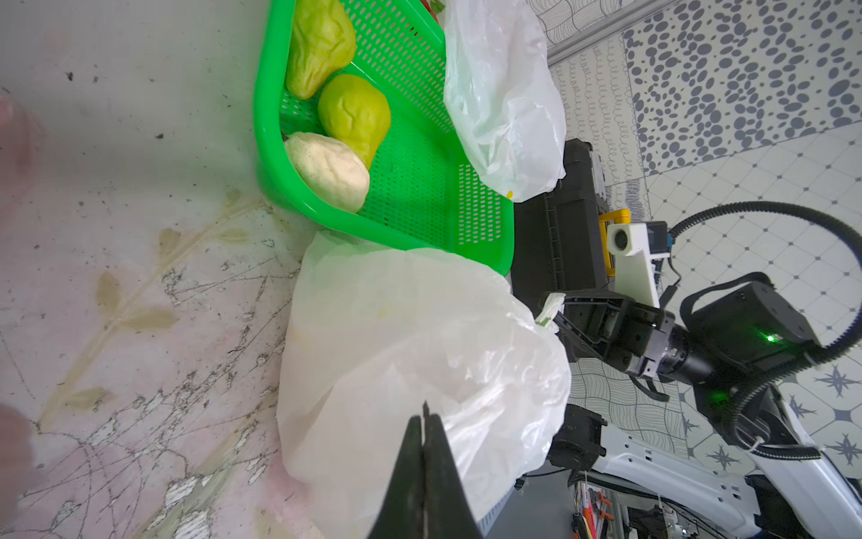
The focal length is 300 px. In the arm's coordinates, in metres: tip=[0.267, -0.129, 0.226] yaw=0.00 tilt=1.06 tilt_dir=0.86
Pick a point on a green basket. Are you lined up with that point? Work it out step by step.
Green basket: at (429, 203)
Where the gripper would land if lowered vertically: (213, 383)
Offset right in the image ≈ 0.249 m
Offset up in the image ≈ 0.223 m
Image right, in the arm's axes = (cos(yaw), sin(yaw)) = (cos(0.00), sin(0.00)) = (1.000, 0.000)
Image up, in the arm's axes = (-sin(yaw), cos(yaw)) = (0.000, 1.000)
Move = offset right * image right + offset up * image up = 0.249 * (1.000, 0.000) + 0.223 * (0.000, 1.000) = (0.249, 0.223) m
Target = tip + move = (0.267, -0.129) + (0.249, 0.223) = (0.516, 0.094) m
Length of the move = sqrt(0.249^2 + 0.223^2) = 0.334 m
Lined up (within 0.02 m)? 0.334 >= 0.02, so no
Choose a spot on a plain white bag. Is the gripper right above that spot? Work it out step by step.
Plain white bag: at (501, 96)
Where the gripper would land if lowered vertically: (213, 383)
Offset right in the image ≈ 0.261 m
Offset up in the image ≈ 0.341 m
Image right, in the arm's axes = (cos(yaw), sin(yaw)) = (cos(0.00), sin(0.00)) = (1.000, 0.000)
Image up, in the arm's axes = (-sin(yaw), cos(yaw)) = (0.000, 1.000)
Move = offset right * image right + offset up * image up = 0.261 * (1.000, 0.000) + 0.341 * (0.000, 1.000) = (0.261, 0.341) m
Target = tip + move = (0.267, -0.129) + (0.261, 0.341) = (0.528, 0.212) m
Length of the move = sqrt(0.261^2 + 0.341^2) = 0.429 m
Lined up (within 0.02 m)? 0.429 >= 0.02, so no
